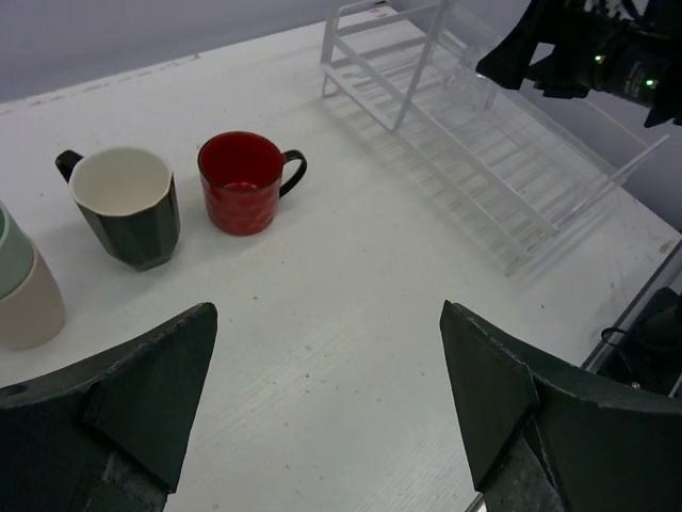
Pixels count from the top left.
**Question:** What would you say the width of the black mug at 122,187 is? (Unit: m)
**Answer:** 0.082 meters

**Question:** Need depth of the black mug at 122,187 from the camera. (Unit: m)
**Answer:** 0.368 meters

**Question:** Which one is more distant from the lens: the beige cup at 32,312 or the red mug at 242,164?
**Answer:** the red mug

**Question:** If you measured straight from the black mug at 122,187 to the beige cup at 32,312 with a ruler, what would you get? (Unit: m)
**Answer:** 0.125 meters

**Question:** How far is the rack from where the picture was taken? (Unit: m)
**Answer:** 0.659 meters

